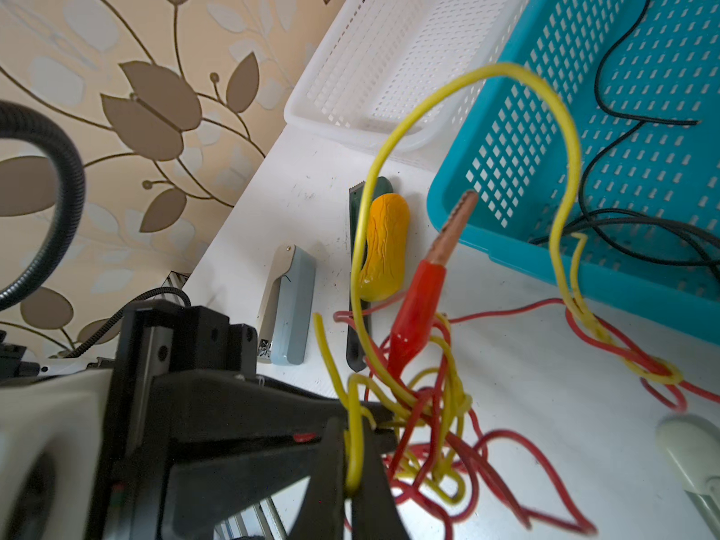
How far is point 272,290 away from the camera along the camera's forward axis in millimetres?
399

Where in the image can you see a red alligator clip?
(414, 299)

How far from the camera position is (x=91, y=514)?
0.299 ft

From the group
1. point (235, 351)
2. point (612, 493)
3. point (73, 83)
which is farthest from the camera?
point (73, 83)

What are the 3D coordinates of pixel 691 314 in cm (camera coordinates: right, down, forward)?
(14.3, 1.8, 13.8)

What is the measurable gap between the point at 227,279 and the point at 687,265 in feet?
1.856

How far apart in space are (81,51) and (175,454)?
0.619 m

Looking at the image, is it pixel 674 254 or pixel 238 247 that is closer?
pixel 674 254

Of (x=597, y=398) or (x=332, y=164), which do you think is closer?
(x=597, y=398)

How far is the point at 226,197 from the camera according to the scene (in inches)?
26.47

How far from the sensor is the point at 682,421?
0.640 ft

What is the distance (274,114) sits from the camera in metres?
0.660

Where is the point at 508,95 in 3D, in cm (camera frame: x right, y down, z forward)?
(11.5, -12.8, 23.8)

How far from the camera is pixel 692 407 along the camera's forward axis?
0.199 meters

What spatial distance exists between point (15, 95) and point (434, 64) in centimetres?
60.9

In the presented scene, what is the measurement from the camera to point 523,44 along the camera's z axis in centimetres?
23.3

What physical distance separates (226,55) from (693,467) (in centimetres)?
76.0

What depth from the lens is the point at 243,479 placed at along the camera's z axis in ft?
0.324

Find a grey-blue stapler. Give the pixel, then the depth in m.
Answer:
[287,308], 0.377 m
